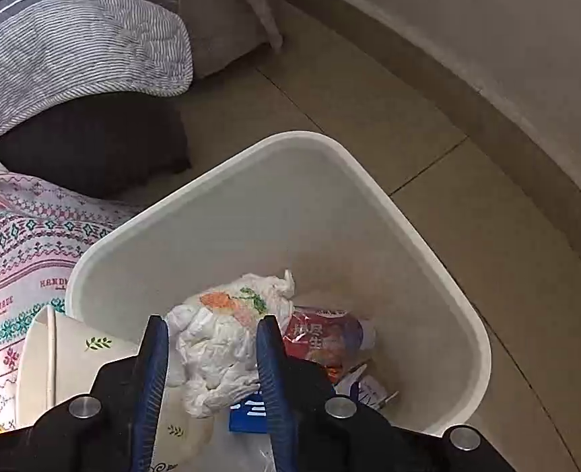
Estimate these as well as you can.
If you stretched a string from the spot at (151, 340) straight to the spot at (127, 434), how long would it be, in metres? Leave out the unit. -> 0.035
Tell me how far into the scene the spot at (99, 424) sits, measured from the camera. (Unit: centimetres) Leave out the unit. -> 6.9
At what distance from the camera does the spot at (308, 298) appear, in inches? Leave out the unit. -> 17.1
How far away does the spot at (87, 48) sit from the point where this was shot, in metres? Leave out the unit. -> 0.327
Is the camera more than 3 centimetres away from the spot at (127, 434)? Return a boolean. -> true
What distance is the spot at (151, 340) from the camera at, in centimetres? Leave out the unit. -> 10.1
